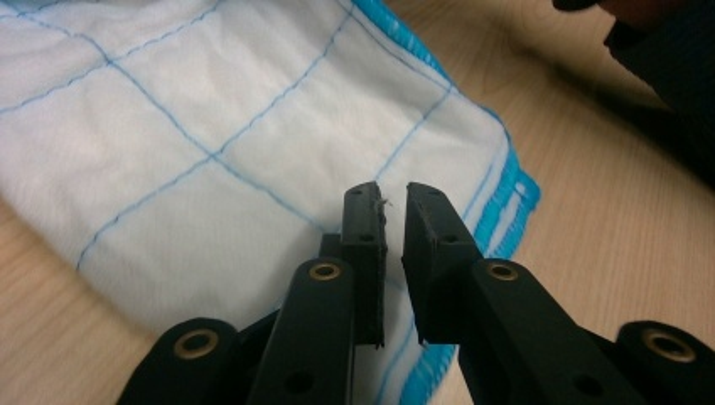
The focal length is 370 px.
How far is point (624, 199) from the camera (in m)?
0.164
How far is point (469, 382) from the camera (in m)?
0.070
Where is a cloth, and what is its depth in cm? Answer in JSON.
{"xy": [209, 127], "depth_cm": 13.3}
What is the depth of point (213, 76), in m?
0.145
